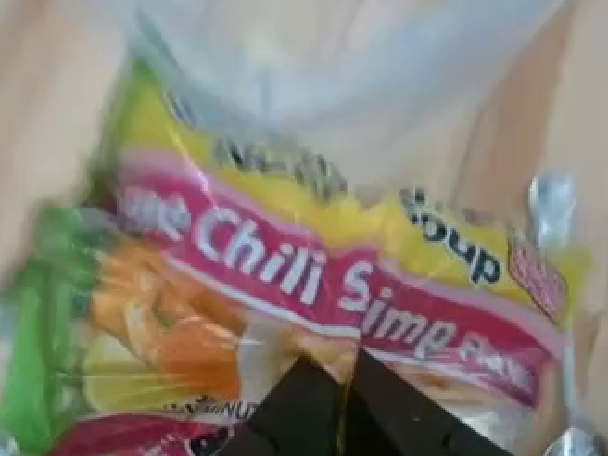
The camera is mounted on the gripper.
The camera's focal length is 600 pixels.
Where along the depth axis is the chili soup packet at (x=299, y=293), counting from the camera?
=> 4 in
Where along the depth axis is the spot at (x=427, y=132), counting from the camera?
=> 12 in
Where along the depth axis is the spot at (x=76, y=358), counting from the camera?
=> 5 in
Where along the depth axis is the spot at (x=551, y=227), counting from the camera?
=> 11 in
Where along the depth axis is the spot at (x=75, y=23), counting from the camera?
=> 12 in
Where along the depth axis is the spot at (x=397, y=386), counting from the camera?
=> 3 in
